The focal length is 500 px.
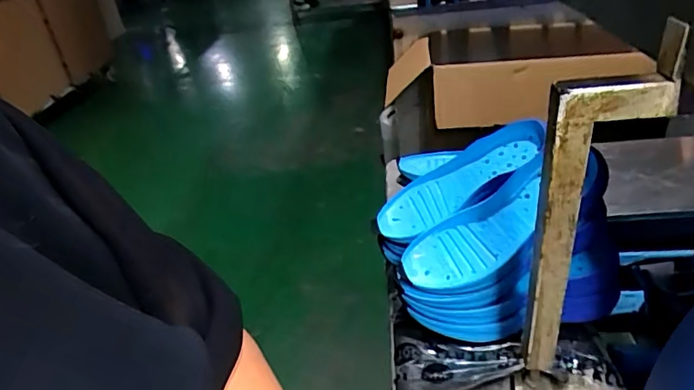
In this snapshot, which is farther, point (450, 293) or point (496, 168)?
point (496, 168)

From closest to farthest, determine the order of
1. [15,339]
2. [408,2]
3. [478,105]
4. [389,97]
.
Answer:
[15,339] → [478,105] → [408,2] → [389,97]

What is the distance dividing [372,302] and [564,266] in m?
1.388

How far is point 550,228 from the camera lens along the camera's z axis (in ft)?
1.299

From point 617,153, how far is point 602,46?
2.560 ft

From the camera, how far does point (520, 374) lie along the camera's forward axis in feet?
1.692

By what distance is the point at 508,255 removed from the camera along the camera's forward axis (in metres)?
0.560

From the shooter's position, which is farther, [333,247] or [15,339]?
[333,247]

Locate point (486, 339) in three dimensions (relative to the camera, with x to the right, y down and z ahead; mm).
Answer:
(161, 166, 570)

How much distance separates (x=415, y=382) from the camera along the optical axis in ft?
1.759

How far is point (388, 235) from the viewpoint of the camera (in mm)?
670

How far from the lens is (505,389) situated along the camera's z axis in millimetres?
525

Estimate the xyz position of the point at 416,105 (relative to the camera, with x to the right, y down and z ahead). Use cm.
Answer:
(26.8, -34.3, 190.6)

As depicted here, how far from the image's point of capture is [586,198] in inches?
20.71

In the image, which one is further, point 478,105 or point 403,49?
point 403,49

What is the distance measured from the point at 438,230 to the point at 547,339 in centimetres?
19.6

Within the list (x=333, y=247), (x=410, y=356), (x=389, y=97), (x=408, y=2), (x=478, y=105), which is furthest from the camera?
(x=333, y=247)

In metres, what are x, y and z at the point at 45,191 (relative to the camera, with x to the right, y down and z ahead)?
(-0.134, -0.002, 0.219)

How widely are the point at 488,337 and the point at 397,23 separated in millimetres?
1273

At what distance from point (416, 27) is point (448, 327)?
118.3cm

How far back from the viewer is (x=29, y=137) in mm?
225

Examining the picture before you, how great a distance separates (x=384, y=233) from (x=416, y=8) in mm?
1062

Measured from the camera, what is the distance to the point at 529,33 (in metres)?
1.600
